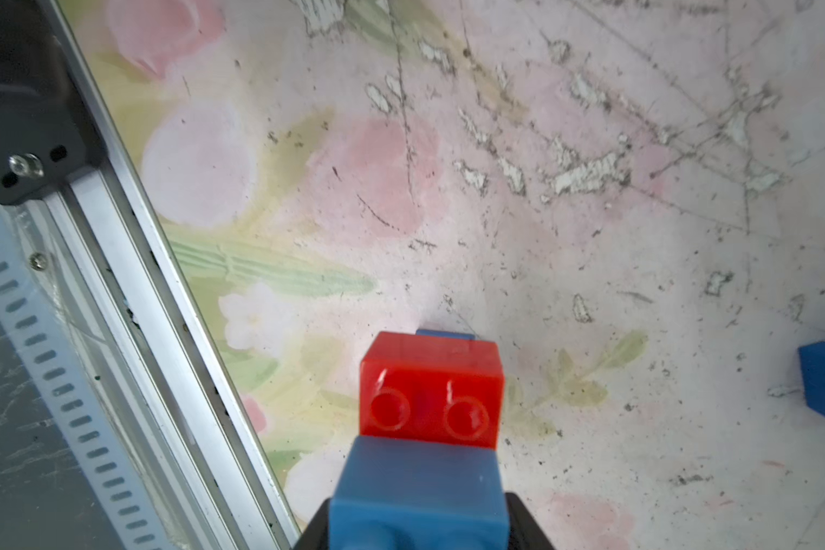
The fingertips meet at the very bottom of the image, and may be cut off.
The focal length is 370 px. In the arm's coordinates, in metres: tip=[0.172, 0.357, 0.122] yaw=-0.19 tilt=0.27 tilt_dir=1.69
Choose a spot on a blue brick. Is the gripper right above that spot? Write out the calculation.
Blue brick: at (419, 508)
Where the gripper would land: (418, 518)
Offset right in the image: about 0.002 m
Offset up in the image: about 0.022 m
Image right, in the arm's axes = (cos(yaw), sin(yaw)) = (cos(-0.19), sin(-0.19)) = (0.982, -0.189)
Image up, in the arm's axes = (-sin(yaw), cos(yaw)) = (0.189, 0.982)
Move = offset right * image right + offset up * image up = 0.002 * (0.982, -0.189) + 0.022 * (0.189, 0.982) = (0.006, 0.021) m
Target = tip + move = (0.172, 0.357) + (0.006, 0.021) = (0.178, 0.378) m
Length of the move = sqrt(0.006^2 + 0.021^2) = 0.022 m
Lined up (within 0.02 m)? 0.022 >= 0.02, so no
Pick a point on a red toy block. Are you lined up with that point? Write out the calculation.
Red toy block: at (429, 381)
Where the gripper would land: (418, 518)
Offset right in the image: about 0.003 m
Offset up in the image: about 0.037 m
Image right, in the arm's axes = (cos(yaw), sin(yaw)) = (cos(-0.19), sin(-0.19)) = (0.982, -0.189)
Image up, in the arm's axes = (-sin(yaw), cos(yaw)) = (0.189, 0.982)
Move = offset right * image right + offset up * image up = 0.003 * (0.982, -0.189) + 0.037 * (0.189, 0.982) = (0.010, 0.036) m
Target = tip + move = (0.172, 0.357) + (0.010, 0.036) = (0.182, 0.393) m
Length of the move = sqrt(0.010^2 + 0.036^2) = 0.037 m
Lined up (within 0.02 m)? 0.037 >= 0.02, so no
